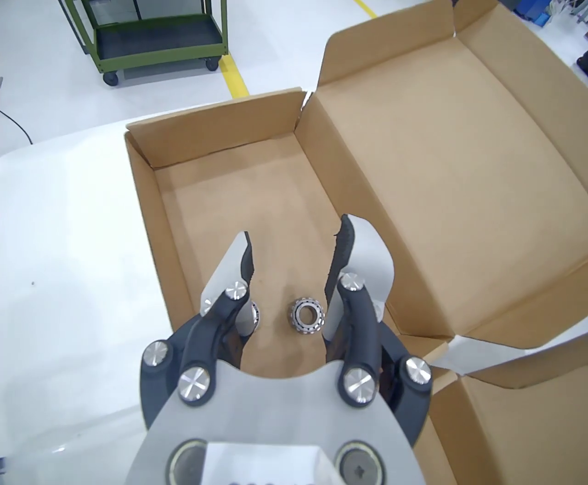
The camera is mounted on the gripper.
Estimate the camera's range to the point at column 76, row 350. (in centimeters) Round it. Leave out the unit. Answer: 21
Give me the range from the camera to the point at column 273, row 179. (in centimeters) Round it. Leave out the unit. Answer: 29
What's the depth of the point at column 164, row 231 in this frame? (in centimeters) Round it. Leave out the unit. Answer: 23
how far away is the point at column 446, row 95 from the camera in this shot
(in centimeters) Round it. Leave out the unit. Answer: 24
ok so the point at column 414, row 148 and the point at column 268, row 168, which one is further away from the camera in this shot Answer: point at column 268, row 168
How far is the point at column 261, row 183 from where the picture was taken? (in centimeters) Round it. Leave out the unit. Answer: 28
